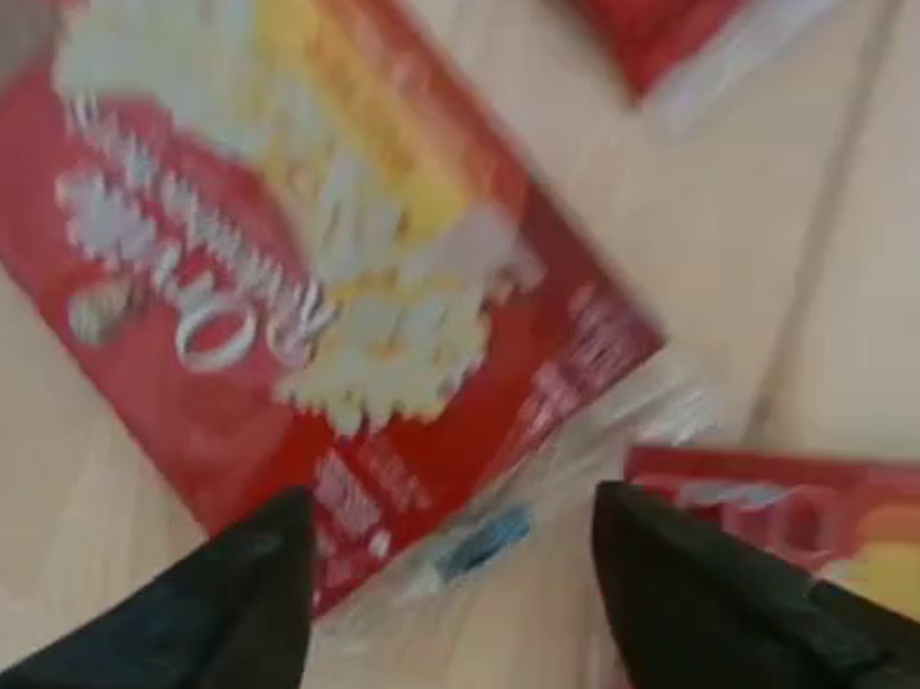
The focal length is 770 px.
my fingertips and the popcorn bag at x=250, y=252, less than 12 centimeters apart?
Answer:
yep
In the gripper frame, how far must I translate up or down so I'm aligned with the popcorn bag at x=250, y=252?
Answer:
2.7 centimeters up
